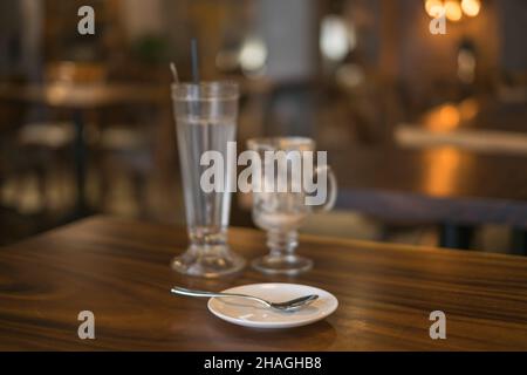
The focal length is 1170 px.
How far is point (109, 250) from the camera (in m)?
1.300
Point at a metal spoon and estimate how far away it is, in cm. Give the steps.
Position in the image: (268, 304)
Edge pixels: (170, 291), (315, 299)
Size in the image = sqrt((315 - 170)**2 + (299 - 291)**2) = 145 px
Physical size ~ 13.6 cm
Distance from the camera = focal length * physical size / size in the image = 1170 * 13.6 / 145 = 109.7 cm
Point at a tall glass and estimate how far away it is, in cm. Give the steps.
Position in the image: (204, 206)
Edge pixels: (204, 82), (209, 277)
Size in the image = sqrt((209 - 204)**2 + (277 - 82)**2) = 195 px
Physical size ~ 20.5 cm
Distance from the camera = focal length * physical size / size in the image = 1170 * 20.5 / 195 = 123.0 cm
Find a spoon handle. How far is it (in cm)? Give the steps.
Position in the image: (213, 294)
Edge pixels: (170, 290), (269, 304)
Size in the image = sqrt((269 - 170)**2 + (304 - 290)**2) = 100 px
Physical size ~ 9.8 cm
Distance from the camera = focal length * physical size / size in the image = 1170 * 9.8 / 100 = 114.7 cm
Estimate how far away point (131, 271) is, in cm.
121.6
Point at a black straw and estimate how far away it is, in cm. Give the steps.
Position in the image: (194, 60)
Edge pixels: (193, 38), (196, 83)
Size in the image = sqrt((196 - 193)**2 + (83 - 38)**2) = 45 px
Physical size ~ 4.9 cm
Distance from the camera = focal length * physical size / size in the image = 1170 * 4.9 / 45 = 127.4 cm
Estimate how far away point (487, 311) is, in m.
1.093
